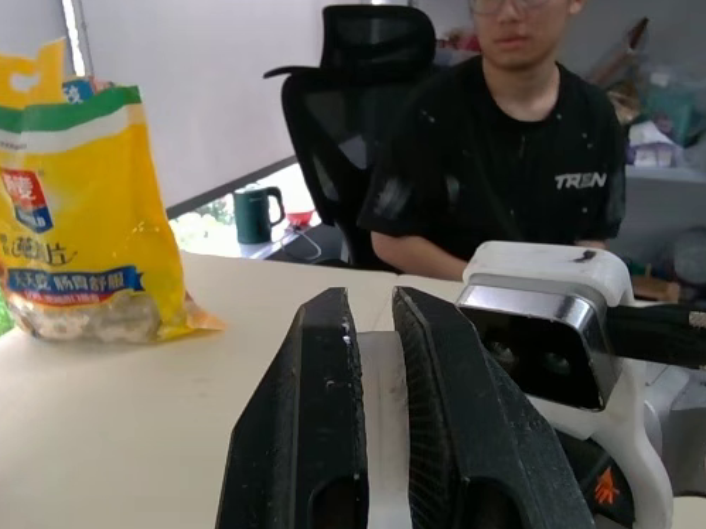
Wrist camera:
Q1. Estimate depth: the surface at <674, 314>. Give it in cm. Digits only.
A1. 14.6

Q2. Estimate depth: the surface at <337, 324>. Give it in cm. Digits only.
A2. 8.3

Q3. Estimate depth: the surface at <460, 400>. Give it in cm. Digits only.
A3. 6.8

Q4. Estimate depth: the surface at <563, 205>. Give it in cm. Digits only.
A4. 93.5

